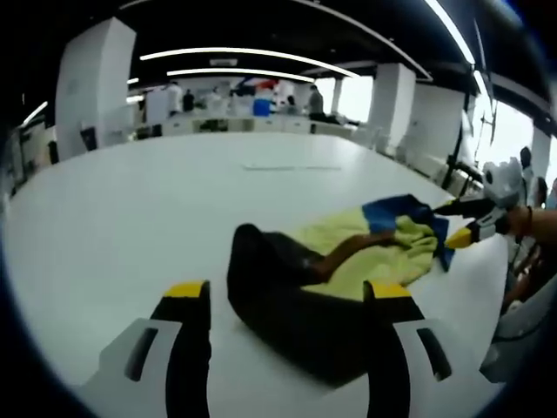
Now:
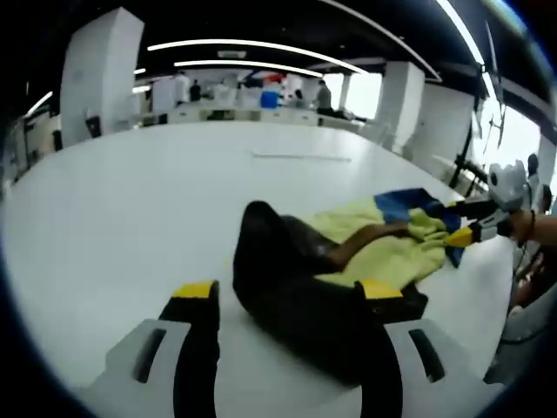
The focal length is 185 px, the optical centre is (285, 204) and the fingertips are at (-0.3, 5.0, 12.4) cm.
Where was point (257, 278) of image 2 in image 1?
[247, 291]
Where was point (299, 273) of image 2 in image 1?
[286, 286]
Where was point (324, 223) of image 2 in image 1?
[310, 236]
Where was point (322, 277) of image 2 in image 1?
[308, 288]
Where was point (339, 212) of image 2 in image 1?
[326, 225]
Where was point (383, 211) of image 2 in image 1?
[369, 220]
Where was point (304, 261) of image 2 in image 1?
[290, 274]
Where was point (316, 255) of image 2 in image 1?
[302, 268]
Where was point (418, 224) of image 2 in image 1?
[405, 231]
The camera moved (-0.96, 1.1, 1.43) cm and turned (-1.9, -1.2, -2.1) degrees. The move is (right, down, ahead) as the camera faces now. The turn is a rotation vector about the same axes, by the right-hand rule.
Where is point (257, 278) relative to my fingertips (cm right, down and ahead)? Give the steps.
Match in image 1: (247, 291)
Lens distortion: small
Without the rotation = (247, 291) rotated by (1.9, 1.2, 2.1) degrees = (249, 282)
Parallax in x = 249 - 257 = -8 px, too small to triangulate
Estimated depth ~ 11.7 cm
Right of the camera ~ -1.8 cm
Down from the camera ~ 5.0 cm
From the fingertips = (right, down, depth) - fingertips = (-1.8, 5.0, 11.7) - (-0.3, 5.0, 12.4) = (-1.5, 0.0, -0.7) cm
Between the fingers? yes
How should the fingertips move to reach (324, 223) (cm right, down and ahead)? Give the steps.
Match in image 1: (310, 236)
Lens distortion: small
Without the rotation = (310, 236) rotated by (1.9, 1.2, 2.1) degrees = (313, 231)
Parallax in x = 313 - 324 = -11 px
Pixels from centre = 313 - 285 = 28 px
Depth = (focal length * move right - pixels from centre * move ahead) / parallax = (185 * (-0.96) - 28 * 1.43) / (-11) = (-177.6 - 40.04) / (-11) = -217.64 / (-11) = 19.8 cm
Right of the camera = (x - centre x) * depth / focal length = (324 - 285) * 19.8 / 185 = 4.2 cm
Down from the camera = (y - centre y) * depth / focal length = (223 - 204) * 19.8 / 185 = 2.0 cm
From the fingertips = (right, down, depth) - fingertips = (4.2, 2.0, 19.8) - (-0.3, 5.0, 12.4) = (4.5, -3.0, 7.4) cm
Between the fingers? no
